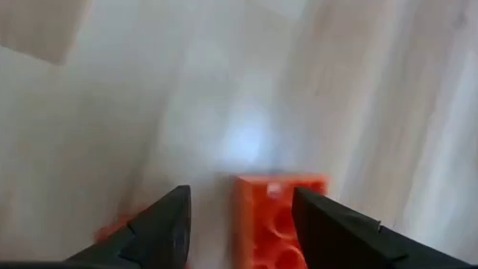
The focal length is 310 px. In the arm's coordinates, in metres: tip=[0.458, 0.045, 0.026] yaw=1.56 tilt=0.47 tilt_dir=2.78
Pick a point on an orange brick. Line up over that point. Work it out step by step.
Orange brick: at (276, 250)
Spot straight below the gripper: (237, 195)
Offset right in the image ≈ 0.013 m
Offset up in the image ≈ -0.021 m
Image right, in the arm's axes = (cos(yaw), sin(yaw)) = (cos(1.56), sin(1.56)) = (0.011, 1.000)
Image up, in the arm's axes = (-sin(yaw), cos(yaw)) = (-1.000, 0.011)
Move = offset right × image right + offset up × image up = 0.013 × (0.011, 1.000) + (-0.021) × (-1.000, 0.011) = (0.021, 0.013) m
New position = tip + move = (0.458, 0.045) + (0.021, 0.013) = (0.479, 0.058) m
Length of the move = √(0.021² + 0.013²) = 0.025 m
Lined up before the move (within 0.02 m)? 0.025 ≥ 0.02, so no
